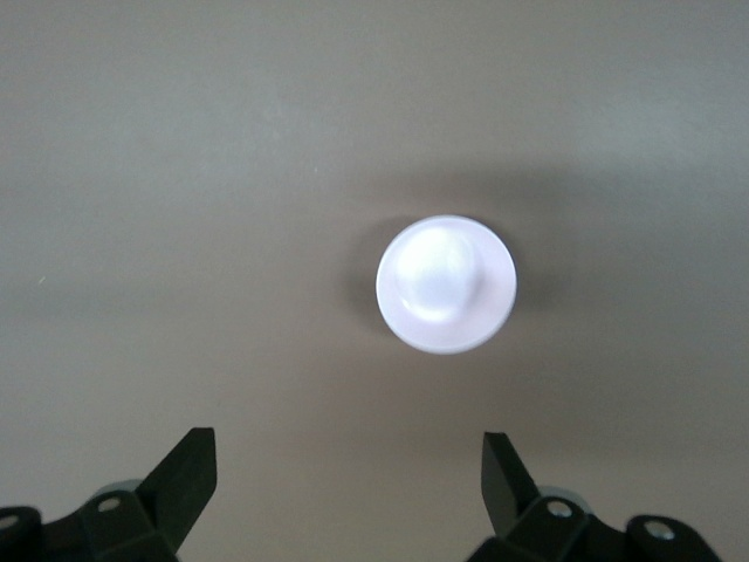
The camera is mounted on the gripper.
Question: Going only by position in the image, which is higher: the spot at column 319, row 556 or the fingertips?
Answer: In the image, the fingertips appear higher than the spot at column 319, row 556.

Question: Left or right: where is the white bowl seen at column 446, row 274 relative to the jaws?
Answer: From what I can see, right.

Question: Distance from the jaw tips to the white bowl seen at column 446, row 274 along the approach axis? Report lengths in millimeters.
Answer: About 260 mm.

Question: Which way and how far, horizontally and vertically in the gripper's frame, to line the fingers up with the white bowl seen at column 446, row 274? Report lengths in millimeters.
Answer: Move 73 mm to the right and 50 mm up.

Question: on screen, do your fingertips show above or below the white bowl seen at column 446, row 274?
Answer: The fingertips appear below the white bowl seen at column 446, row 274 in the image.

